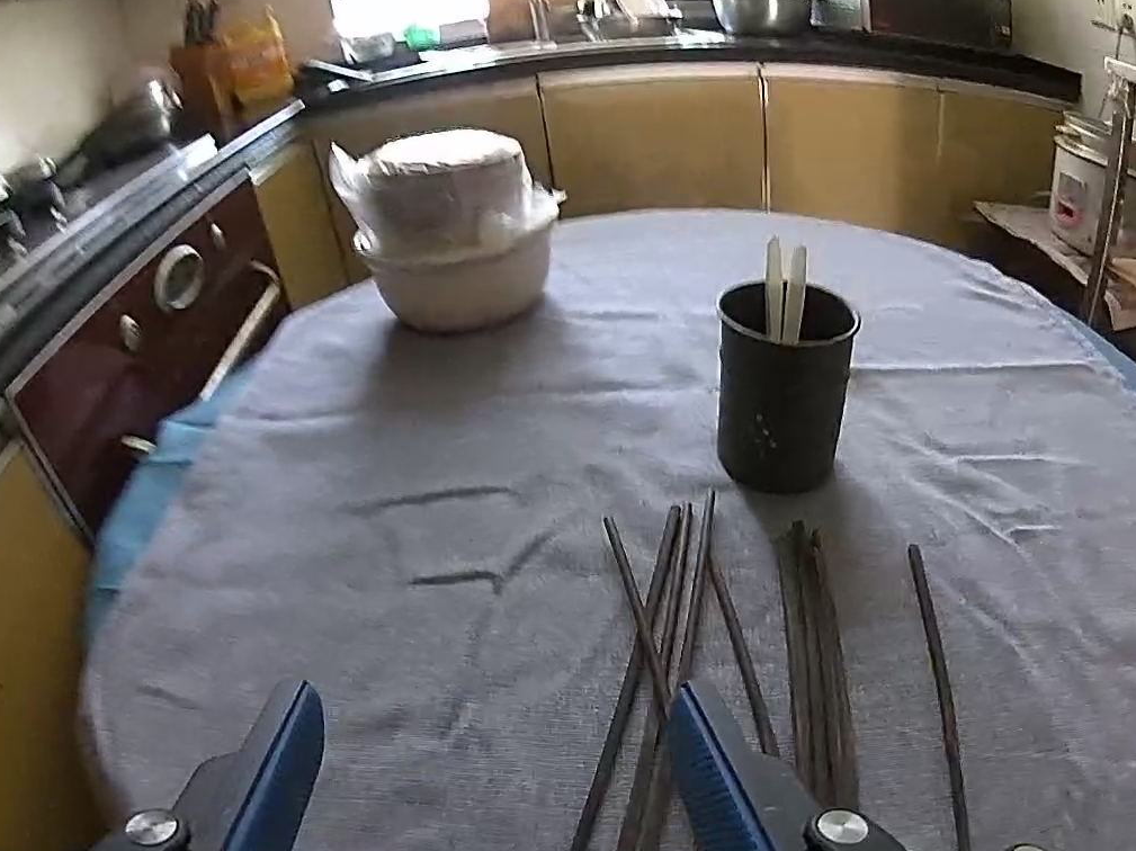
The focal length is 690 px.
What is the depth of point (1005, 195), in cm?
110.0
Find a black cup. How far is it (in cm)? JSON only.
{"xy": [781, 391], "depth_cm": 33.6}
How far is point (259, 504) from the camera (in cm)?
45.0
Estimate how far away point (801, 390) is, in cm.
33.3
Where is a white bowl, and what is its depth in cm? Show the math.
Location: (463, 289)
Endpoints: (376, 286), (546, 272)
Apparent span = sqrt((546 - 376)^2 + (286 - 272)^2) = 171 px
Real span: about 14.8 cm
Distance = focal length * real span / apparent span = 690 * 14.8 / 171 = 59.7 cm
